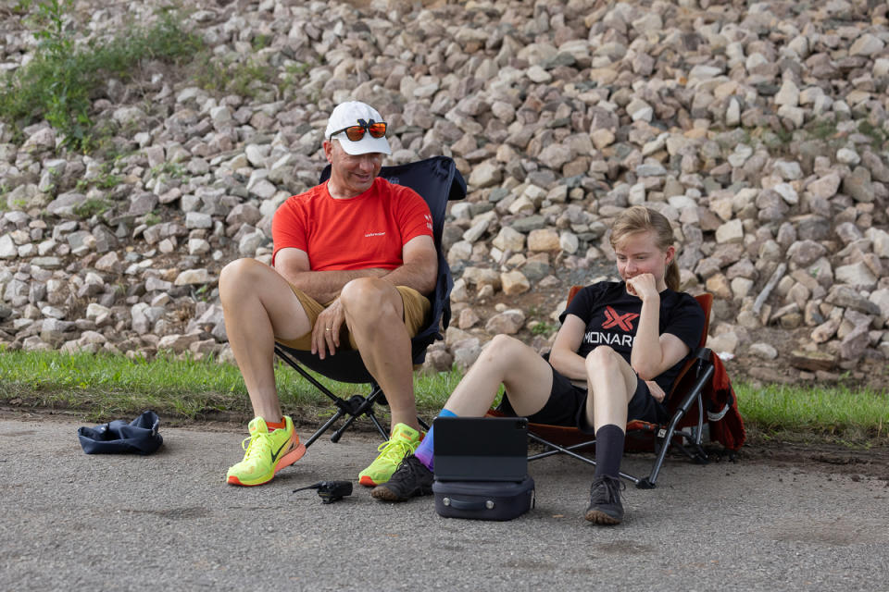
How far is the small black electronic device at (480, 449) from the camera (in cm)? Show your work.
Endpoints: (433, 449), (528, 449)
Actual span ≈ 29.9 cm
Span in the image = 528 - 433 = 95 px
Focal length ≈ 890 px
Depth = focal length · actual span / span in the image = 890 · 29.9 / 95 = 280.1 cm
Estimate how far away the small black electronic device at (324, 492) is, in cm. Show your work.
Endpoints: (293, 493), (352, 490)
Actual span ≈ 19.7 cm
Span in the image = √((352 - 293)² + (493 - 490)²) = 59 px
Depth = focal length · actual span / span in the image = 890 · 19.7 / 59 = 297.2 cm
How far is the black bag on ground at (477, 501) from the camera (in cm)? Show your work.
Endpoints: (434, 501), (534, 498)
Actual span ≈ 30.7 cm
Span in the image = √((534 - 434)² + (501 - 498)²) = 100 px
Depth = focal length · actual span / span in the image = 890 · 30.7 / 100 = 273.2 cm
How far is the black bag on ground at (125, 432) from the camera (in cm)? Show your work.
Endpoints: (80, 445), (159, 426)
Actual span ≈ 33.0 cm
Span in the image = √((159 - 80)² + (445 - 426)²) = 81 px
Depth = focal length · actual span / span in the image = 890 · 33.0 / 81 = 362.6 cm
